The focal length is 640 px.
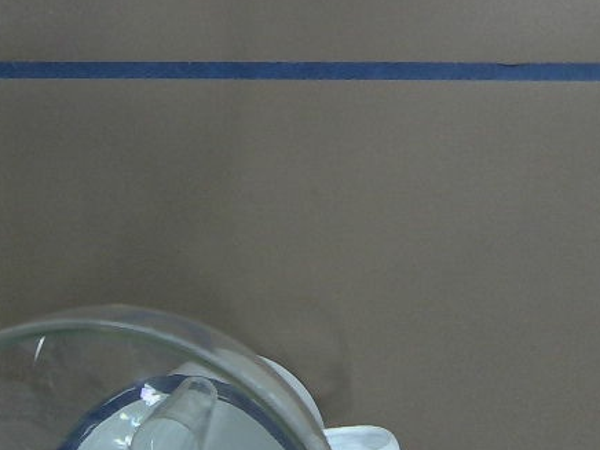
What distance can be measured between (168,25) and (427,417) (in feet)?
0.83

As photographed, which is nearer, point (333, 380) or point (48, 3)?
point (333, 380)

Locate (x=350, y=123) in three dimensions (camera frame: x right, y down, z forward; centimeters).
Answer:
(2.7, -5.5, 34.3)

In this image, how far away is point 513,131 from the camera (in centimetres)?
33.4

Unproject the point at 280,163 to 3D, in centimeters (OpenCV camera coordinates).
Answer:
(-1.1, -3.4, 34.6)

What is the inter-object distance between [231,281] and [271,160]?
69 millimetres

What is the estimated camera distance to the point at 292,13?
34.8cm

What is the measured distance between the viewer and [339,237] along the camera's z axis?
1.122 ft

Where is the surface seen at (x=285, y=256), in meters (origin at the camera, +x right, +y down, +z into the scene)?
(-0.008, 0.017, 0.344)

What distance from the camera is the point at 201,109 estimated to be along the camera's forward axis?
1.153 feet

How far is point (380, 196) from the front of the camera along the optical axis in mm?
340

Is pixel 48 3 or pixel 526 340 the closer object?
pixel 526 340

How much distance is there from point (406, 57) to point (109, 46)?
16.7 cm

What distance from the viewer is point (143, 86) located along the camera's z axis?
35.5 cm

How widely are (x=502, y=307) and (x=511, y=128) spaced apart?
0.09 metres

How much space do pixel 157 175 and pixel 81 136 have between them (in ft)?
0.16

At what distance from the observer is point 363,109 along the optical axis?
34.2 centimetres

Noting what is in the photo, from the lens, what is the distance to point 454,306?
13.19 inches

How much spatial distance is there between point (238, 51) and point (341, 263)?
0.426ft

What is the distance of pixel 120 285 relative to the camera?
353mm

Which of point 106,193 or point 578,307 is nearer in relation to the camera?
point 578,307
